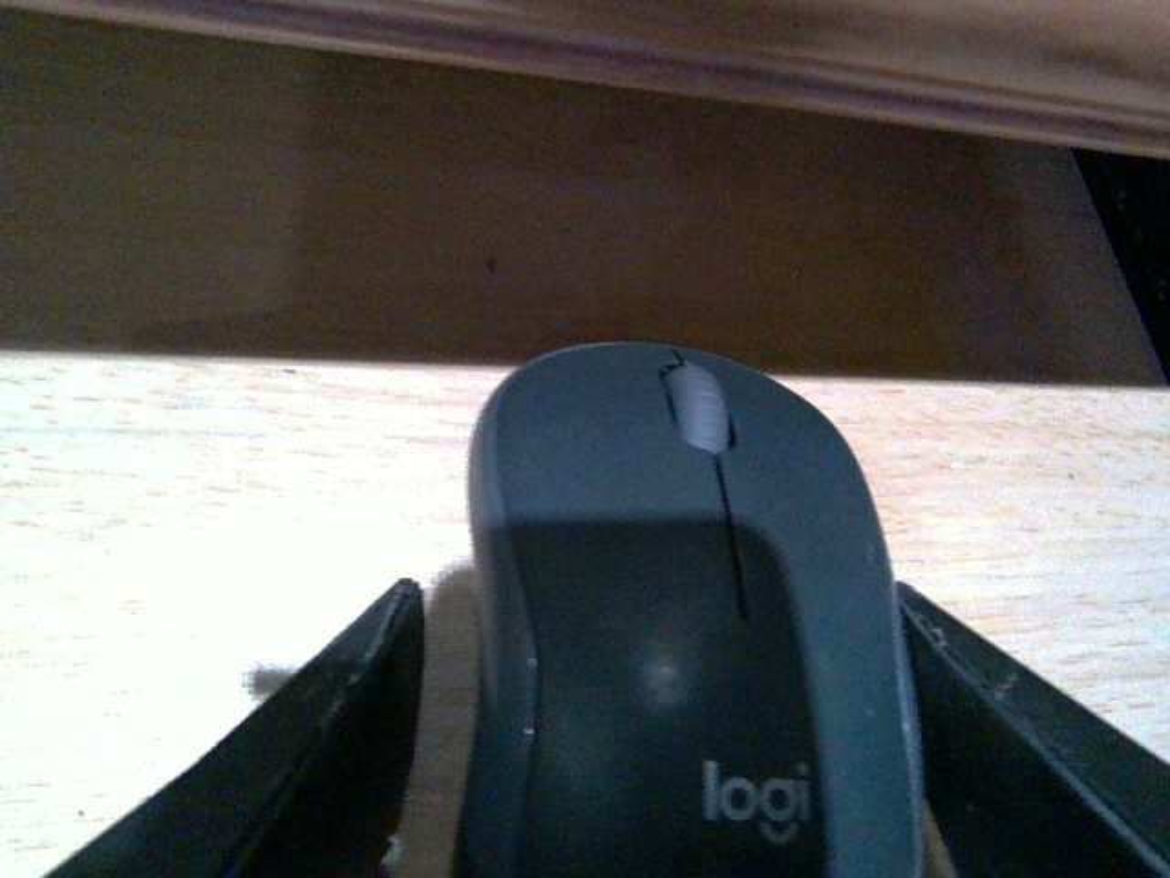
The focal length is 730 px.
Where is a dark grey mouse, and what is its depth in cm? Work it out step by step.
Location: (686, 624)
Endpoints: (483, 610), (900, 610)
Size in the image = 900 - 483 = 417 px
True size: about 5.1 cm
Depth = focal length * true size / size in the image = 730 * 5.1 / 417 = 8.9 cm
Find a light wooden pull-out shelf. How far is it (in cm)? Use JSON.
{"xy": [185, 496], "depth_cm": 10.7}
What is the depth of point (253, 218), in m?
0.125
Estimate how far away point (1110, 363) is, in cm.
15.1
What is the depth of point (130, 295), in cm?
11.6
